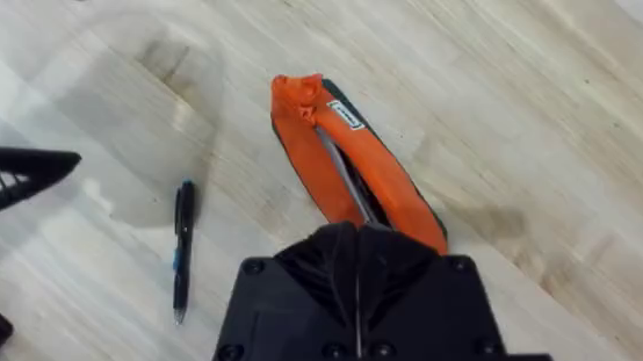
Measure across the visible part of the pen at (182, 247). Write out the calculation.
True size: about 14.6 cm
Opposite edges: (179, 324), (186, 180)
Apparent size = sqrt((186 - 179)^2 + (324 - 180)^2) = 144 px
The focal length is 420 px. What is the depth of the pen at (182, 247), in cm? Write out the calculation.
Depth = focal length * true size / apparent size = 420 * 14.6 / 144 = 42.6 cm
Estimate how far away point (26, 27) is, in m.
0.443
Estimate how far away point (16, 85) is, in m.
0.441
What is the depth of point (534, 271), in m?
0.430
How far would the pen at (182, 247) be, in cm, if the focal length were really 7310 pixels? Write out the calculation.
Depth = focal length * true size / apparent size = 7310 * 14.6 / 144 = 741.2 cm
